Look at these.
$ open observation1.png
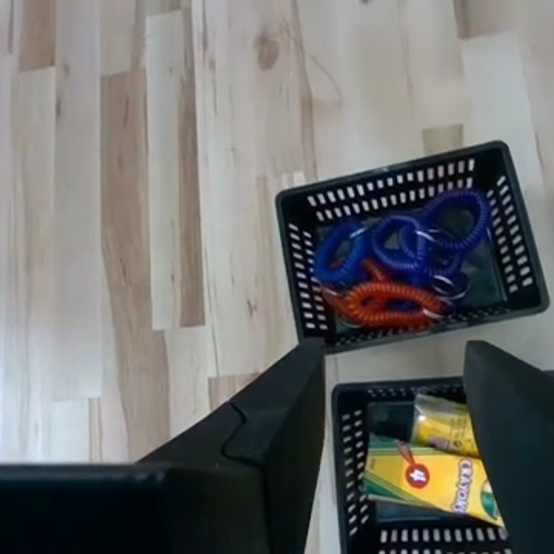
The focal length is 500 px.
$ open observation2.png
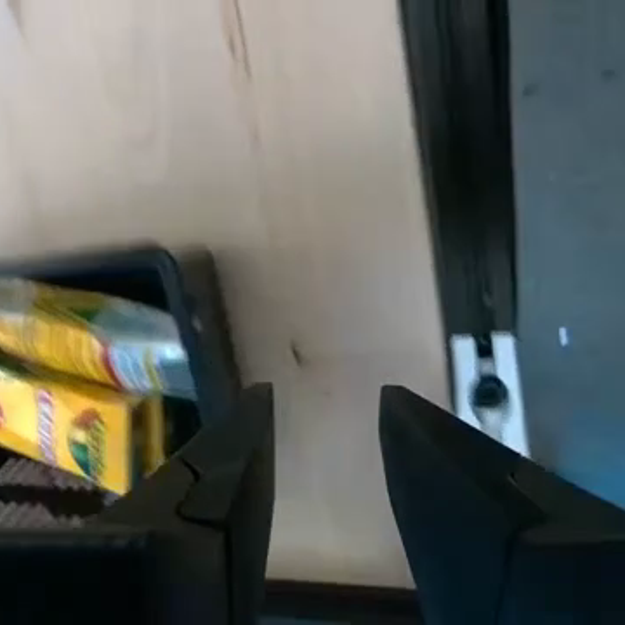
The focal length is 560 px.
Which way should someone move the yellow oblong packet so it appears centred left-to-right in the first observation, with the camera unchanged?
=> left
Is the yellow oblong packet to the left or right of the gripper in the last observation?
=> left
